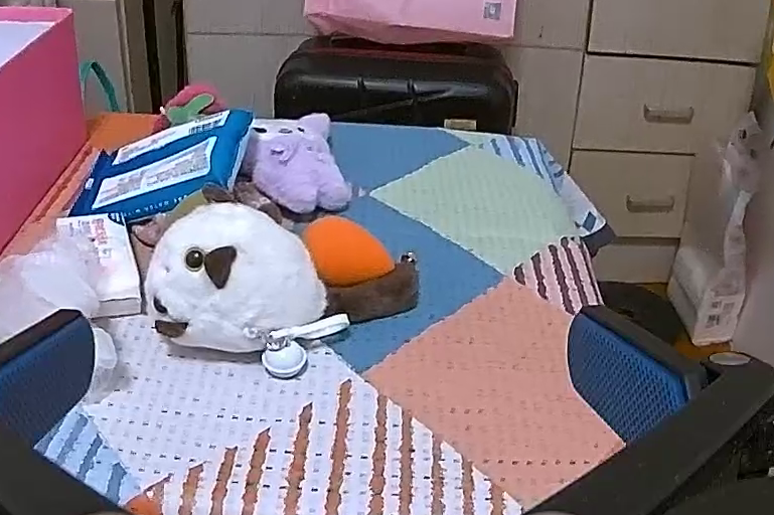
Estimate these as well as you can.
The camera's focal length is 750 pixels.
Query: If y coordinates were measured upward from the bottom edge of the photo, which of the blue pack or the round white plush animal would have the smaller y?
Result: The round white plush animal.
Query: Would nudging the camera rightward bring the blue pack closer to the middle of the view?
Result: No.
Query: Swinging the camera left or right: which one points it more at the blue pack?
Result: Left.
